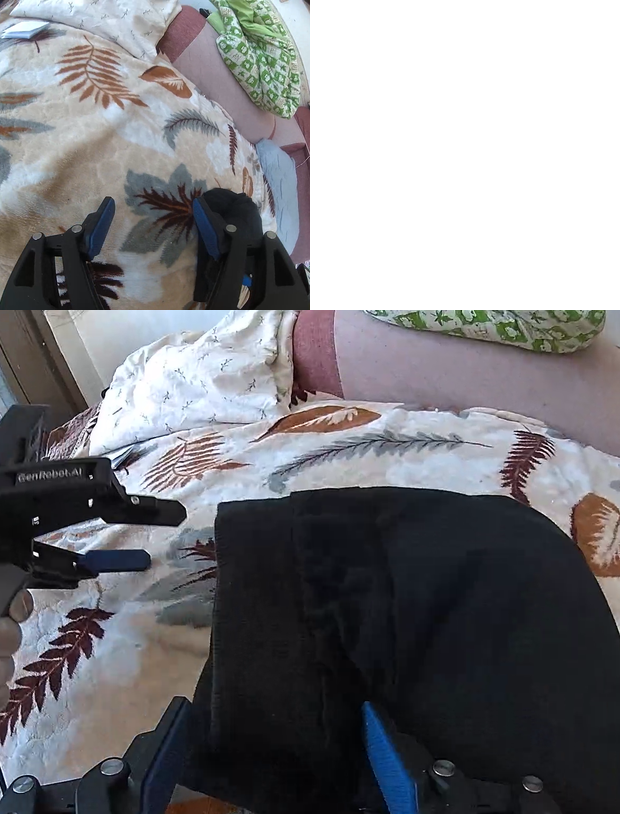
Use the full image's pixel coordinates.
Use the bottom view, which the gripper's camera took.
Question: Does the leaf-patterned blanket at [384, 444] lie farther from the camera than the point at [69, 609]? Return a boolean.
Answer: True

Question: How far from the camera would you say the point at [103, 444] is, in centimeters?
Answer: Around 49.4 centimeters.

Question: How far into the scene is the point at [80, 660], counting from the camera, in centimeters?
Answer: That's 17.8 centimeters.

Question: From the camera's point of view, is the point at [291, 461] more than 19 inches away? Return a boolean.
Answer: False

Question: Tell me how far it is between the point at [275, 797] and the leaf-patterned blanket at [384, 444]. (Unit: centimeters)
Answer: Estimated: 33.8 centimeters.

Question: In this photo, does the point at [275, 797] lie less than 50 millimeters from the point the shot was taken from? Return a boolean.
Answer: False

